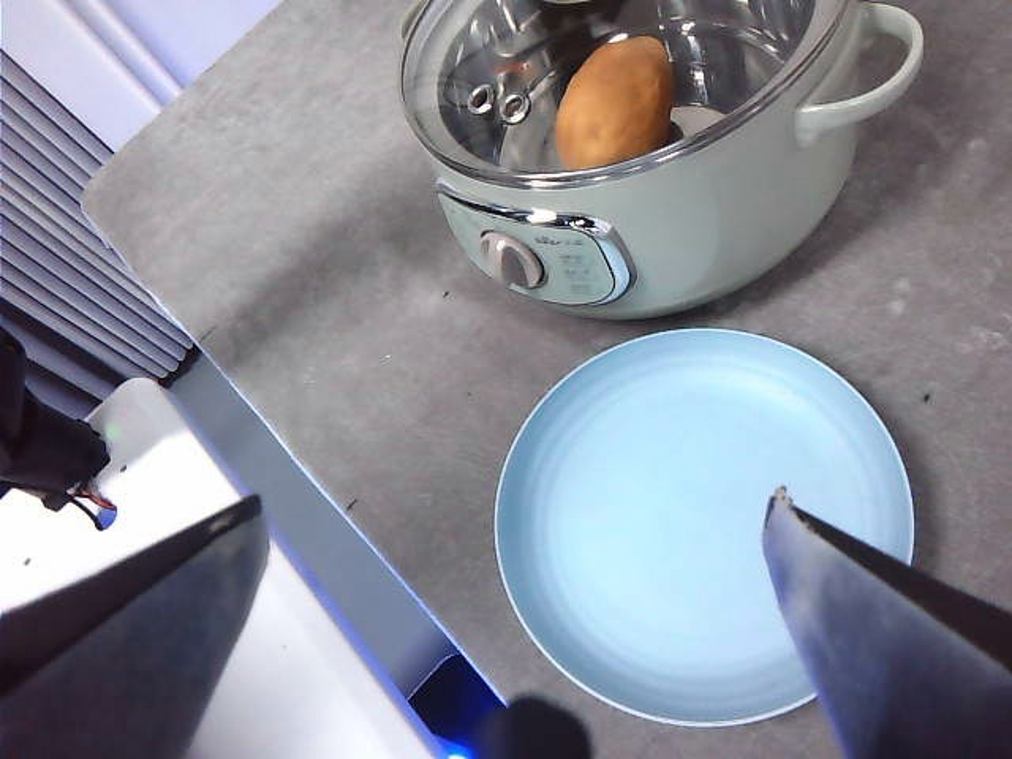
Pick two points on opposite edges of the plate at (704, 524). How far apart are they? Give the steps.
Physical span: about 20.0 cm
Edges: (578, 686), (812, 358)
Span in the image = sqrt((812 - 578)^2 + (686 - 358)^2) = 403 px
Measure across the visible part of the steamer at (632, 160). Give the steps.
Physical span: about 22.2 cm
Edges: (434, 160), (851, 160)
Span in the image = 851 - 434 = 417 px
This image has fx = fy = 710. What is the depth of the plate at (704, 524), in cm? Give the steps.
Depth = focal length * physical span / span in the image = 710 * 20.0 / 403 = 35.2 cm
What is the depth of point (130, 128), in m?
1.359
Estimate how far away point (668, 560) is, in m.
0.361
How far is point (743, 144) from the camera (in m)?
0.319
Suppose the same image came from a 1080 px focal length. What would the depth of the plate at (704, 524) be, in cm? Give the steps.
Depth = focal length * physical span / span in the image = 1080 * 20.0 / 403 = 53.6 cm
